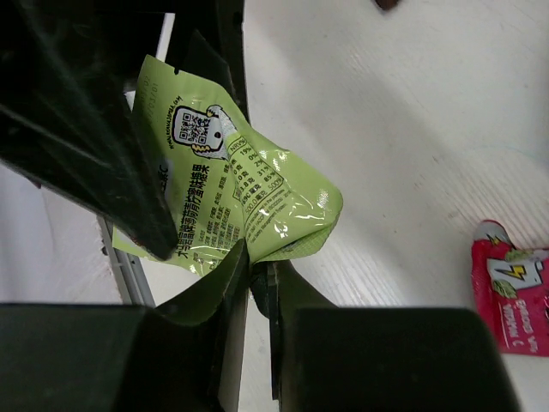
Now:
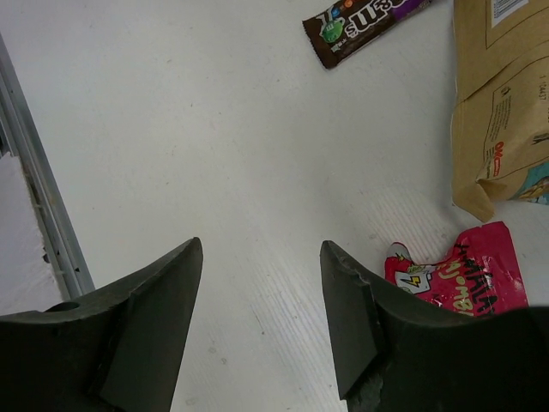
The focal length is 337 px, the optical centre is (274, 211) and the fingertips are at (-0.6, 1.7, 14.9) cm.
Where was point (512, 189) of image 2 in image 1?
out of view
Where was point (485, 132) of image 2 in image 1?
out of view
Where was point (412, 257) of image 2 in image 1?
[511, 239]
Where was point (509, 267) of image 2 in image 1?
out of view
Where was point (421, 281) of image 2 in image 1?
[527, 272]
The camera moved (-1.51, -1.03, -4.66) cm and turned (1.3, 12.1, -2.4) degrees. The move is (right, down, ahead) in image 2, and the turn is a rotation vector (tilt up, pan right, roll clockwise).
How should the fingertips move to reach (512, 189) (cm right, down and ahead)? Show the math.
Same point in image 1: out of view, so can't triangulate
Estimated depth ≈ 20.9 cm
Right of the camera ≈ 15.0 cm
Down from the camera ≈ -1.4 cm
Offset = (right, down, depth) − fingertips = (15.0, -1.4, 20.9) − (-0.6, 1.7, 14.9) = (15.6, -3.1, 6.0) cm
Between the fingers? no
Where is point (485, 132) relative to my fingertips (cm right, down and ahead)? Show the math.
Same point in image 1: out of view, so can't triangulate
Estimated depth ≈ 20.8 cm
Right of the camera ≈ 13.2 cm
Down from the camera ≈ -4.9 cm
Offset = (right, down, depth) − fingertips = (13.2, -4.9, 20.8) − (-0.6, 1.7, 14.9) = (13.8, -6.6, 5.9) cm
Between the fingers? no
